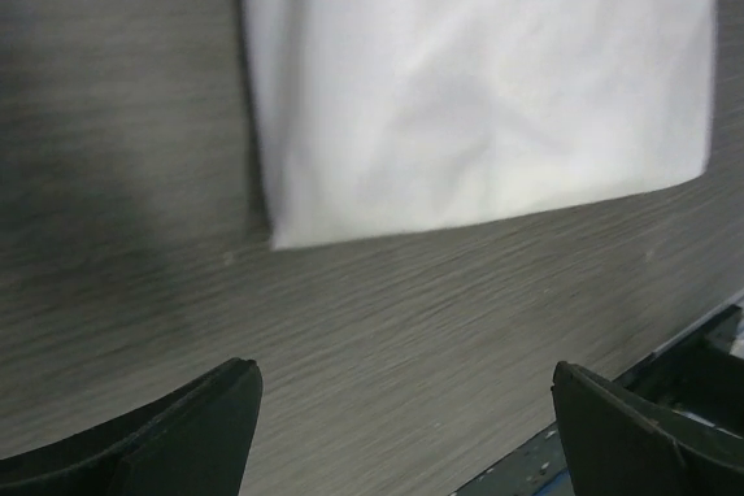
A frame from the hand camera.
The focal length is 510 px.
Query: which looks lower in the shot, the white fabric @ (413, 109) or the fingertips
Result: the fingertips
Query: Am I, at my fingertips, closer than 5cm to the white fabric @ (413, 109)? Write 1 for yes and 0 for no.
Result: 0
